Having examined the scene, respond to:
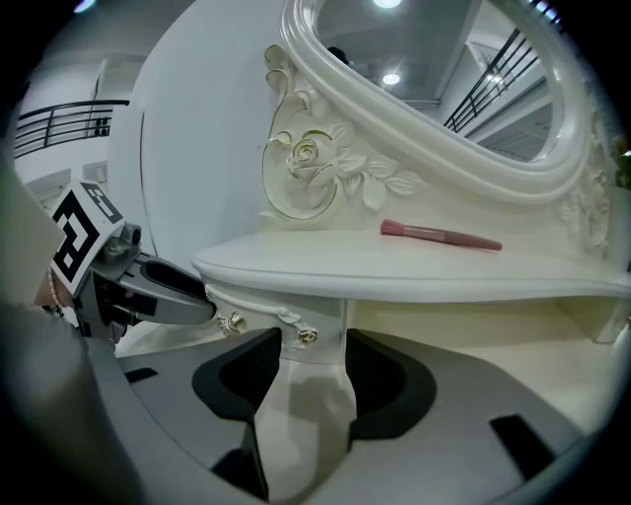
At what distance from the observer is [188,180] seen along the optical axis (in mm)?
352

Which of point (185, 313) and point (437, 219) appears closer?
point (185, 313)

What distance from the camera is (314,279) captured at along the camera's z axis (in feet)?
0.25

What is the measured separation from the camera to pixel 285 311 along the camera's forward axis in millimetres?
94

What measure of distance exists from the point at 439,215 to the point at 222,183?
41.1cm

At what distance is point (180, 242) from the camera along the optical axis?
49.0 cm

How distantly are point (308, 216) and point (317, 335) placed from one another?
15.2 cm

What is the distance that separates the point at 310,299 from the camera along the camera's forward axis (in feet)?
0.29

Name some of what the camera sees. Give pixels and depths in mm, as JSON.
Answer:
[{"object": "knob", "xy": [307, 337], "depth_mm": 95}]

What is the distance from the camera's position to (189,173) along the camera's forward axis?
340 millimetres

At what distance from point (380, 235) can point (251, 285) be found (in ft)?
0.44

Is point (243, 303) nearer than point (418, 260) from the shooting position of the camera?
No

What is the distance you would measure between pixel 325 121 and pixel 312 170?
7.2 centimetres

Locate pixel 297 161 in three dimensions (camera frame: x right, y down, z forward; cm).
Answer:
(-2.0, -11.5, 16.2)

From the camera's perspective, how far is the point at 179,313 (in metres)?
0.11

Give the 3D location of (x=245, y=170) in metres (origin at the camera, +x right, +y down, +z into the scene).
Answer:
(-0.140, -0.173, 0.261)

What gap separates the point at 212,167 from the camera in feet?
0.97

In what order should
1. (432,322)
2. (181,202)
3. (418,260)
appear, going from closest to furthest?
(418,260) < (432,322) < (181,202)
